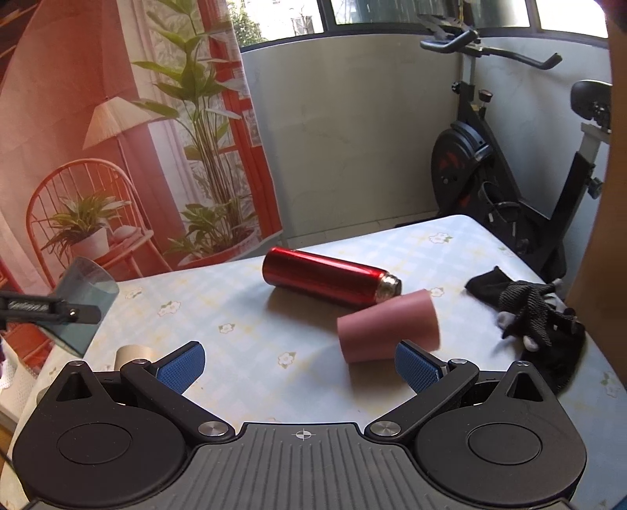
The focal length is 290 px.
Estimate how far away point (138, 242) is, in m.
0.95
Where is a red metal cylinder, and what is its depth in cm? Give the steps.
Location: (351, 284)
Edges: (326, 299), (336, 259)
Span in the image = √((336 − 326)² + (299 − 259)²) = 41 px
Physical span ≈ 5.9 cm
Depth = focal length × physical span / span in the image = 290 × 5.9 / 41 = 41.7 cm
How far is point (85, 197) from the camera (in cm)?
75.1
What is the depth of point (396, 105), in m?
1.27
